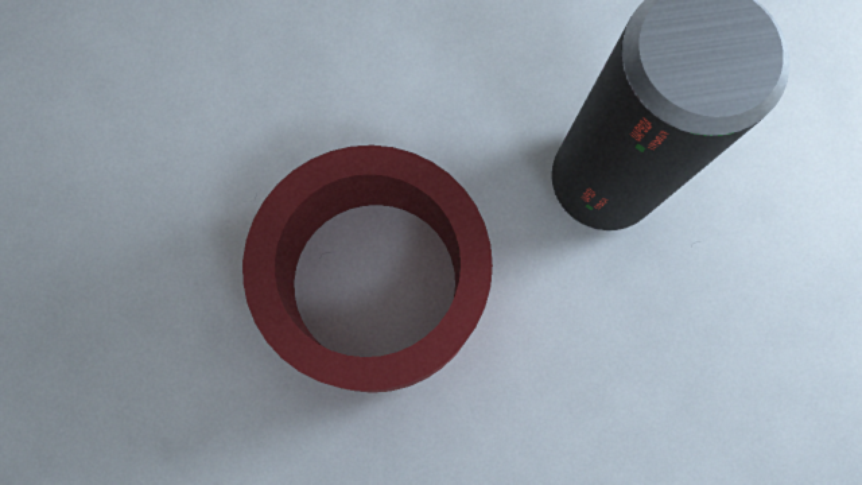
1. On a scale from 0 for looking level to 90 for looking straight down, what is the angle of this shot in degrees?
77
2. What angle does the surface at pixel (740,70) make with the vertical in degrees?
90
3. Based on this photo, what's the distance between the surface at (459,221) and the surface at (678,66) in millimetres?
110
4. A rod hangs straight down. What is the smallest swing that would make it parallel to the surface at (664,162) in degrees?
0
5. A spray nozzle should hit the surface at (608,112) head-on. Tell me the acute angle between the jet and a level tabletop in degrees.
0
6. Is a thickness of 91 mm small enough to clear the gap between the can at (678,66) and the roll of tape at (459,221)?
no
